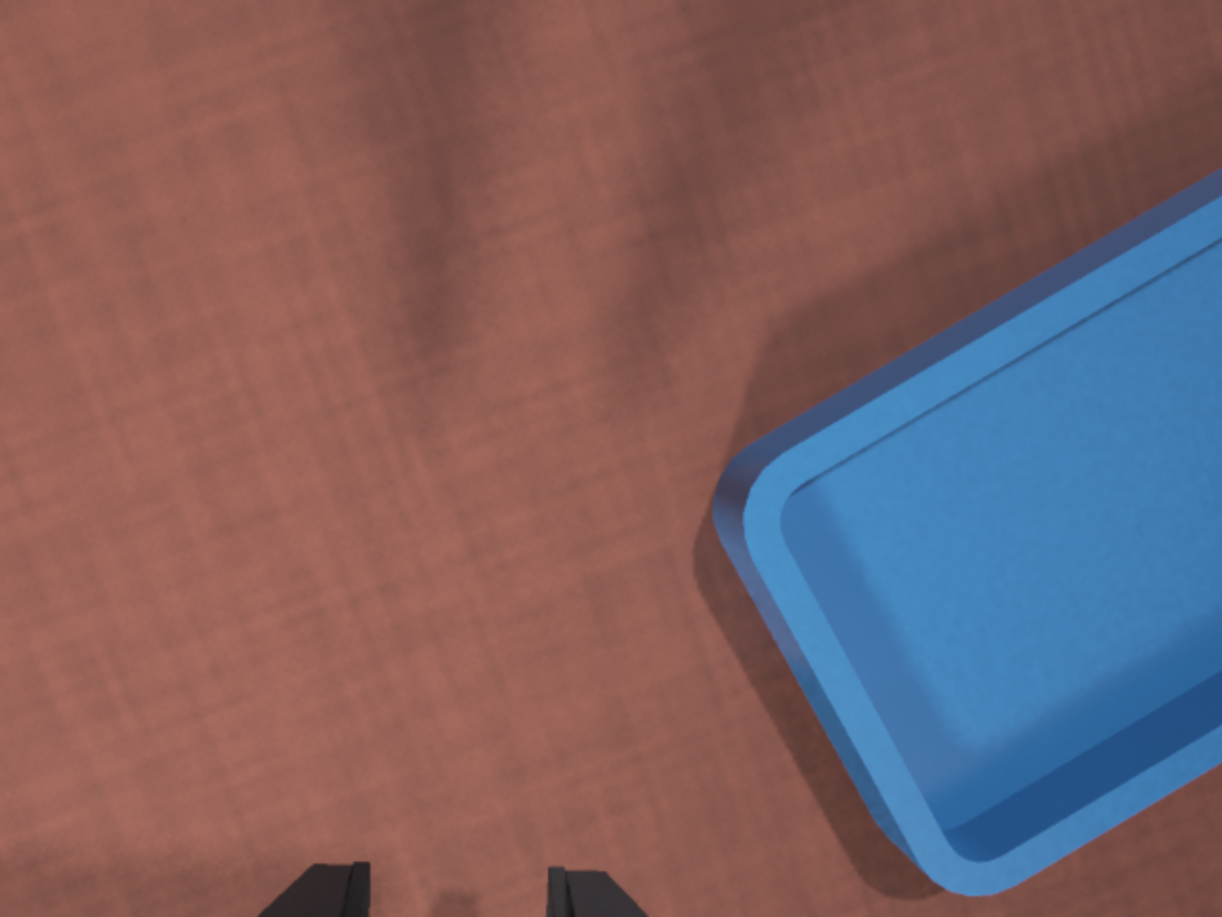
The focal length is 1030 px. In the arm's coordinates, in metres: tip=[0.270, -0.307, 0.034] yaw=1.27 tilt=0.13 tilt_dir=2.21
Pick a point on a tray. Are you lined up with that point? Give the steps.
Tray: pixel (1041, 543)
Going straight down, the gripper lands at: (440, 752)
Gap right in the picture: about 0.079 m
Gap up in the picture: about 0.030 m
Picture right, in the arm's axes = (cos(yaw), sin(yaw)) = (cos(1.27), sin(1.27)) = (0.296, 0.955)
Picture up, in the arm's axes = (-sin(yaw), cos(yaw)) = (-0.955, 0.296)
Move = gap right * picture right + gap up * picture up = 0.079 * (0.296, 0.955) + 0.030 * (-0.955, 0.296) = (-0.005, 0.084) m
Target = tip + move = (0.270, -0.307) + (-0.005, 0.084) = (0.265, -0.223) m
Distance to move = sqrt((-0.005)^2 + 0.084^2) = 0.084 m
Lined up (within 0.02 m)? 0.084 >= 0.02, so no
